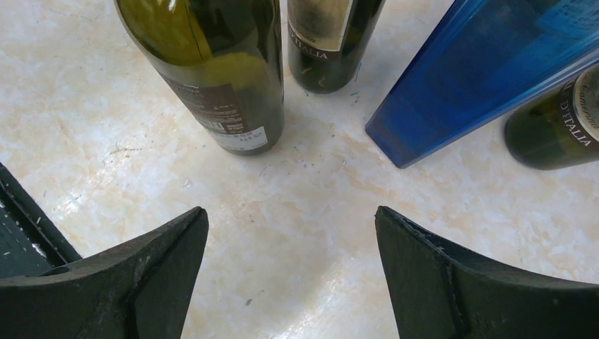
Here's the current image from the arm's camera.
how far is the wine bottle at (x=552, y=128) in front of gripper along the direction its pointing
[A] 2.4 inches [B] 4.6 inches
B
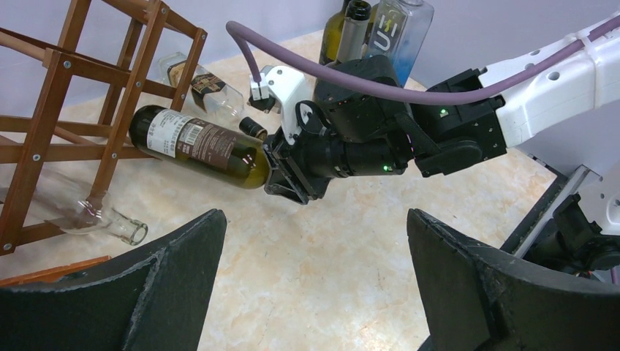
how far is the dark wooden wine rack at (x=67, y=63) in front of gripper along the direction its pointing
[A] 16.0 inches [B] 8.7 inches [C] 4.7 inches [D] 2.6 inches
B
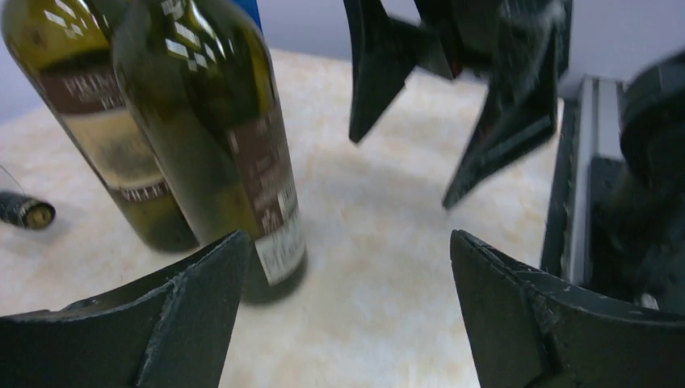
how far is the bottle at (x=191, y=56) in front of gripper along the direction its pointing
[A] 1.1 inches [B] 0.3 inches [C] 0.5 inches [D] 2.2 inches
D
